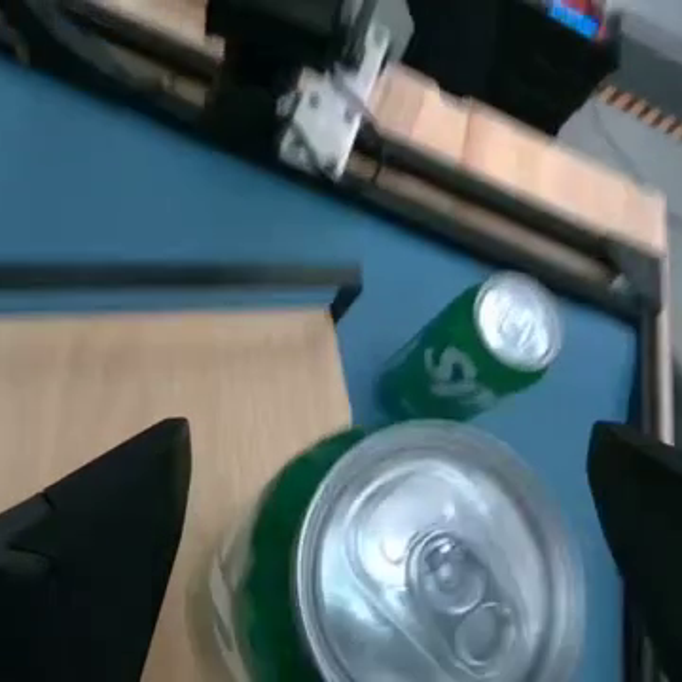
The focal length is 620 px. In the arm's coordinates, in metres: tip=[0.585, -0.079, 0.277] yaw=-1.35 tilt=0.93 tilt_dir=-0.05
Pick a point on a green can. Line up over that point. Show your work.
Green can: at (412, 557)
Spot straight below the gripper: (393, 451)
Gap right in the picture: about 0.004 m
Gap up in the picture: about -0.017 m
Picture right, in the arm's axes = (cos(yaw), sin(yaw)) = (cos(-1.35), sin(-1.35)) = (0.219, -0.976)
Picture up, in the arm's axes = (-sin(yaw), cos(yaw)) = (0.976, 0.219)
Move = gap right * picture right + gap up * picture up = 0.004 * (0.219, -0.976) + (-0.017) * (0.976, 0.219) = (-0.016, -0.008) m
Target = tip + move = (0.585, -0.079) + (-0.016, -0.008) = (0.569, -0.087) m
Length of the move = sqrt((-0.016)^2 + (-0.008)^2) = 0.018 m
Lined up to begin with (within 0.02 m)? 0.018 < 0.02, so yes
